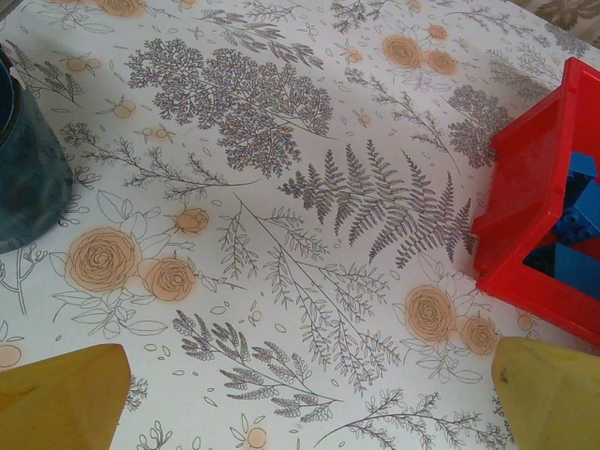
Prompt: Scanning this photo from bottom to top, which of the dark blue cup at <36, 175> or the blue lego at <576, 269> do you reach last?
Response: The dark blue cup.

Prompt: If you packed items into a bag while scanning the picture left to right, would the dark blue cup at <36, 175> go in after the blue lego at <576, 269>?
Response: No.

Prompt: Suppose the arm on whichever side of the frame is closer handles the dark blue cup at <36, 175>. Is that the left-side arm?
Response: Yes.

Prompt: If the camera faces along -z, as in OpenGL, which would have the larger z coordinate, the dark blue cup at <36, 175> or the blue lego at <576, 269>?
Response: The dark blue cup.

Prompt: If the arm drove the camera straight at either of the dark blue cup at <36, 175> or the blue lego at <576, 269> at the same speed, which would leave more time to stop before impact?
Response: The blue lego.

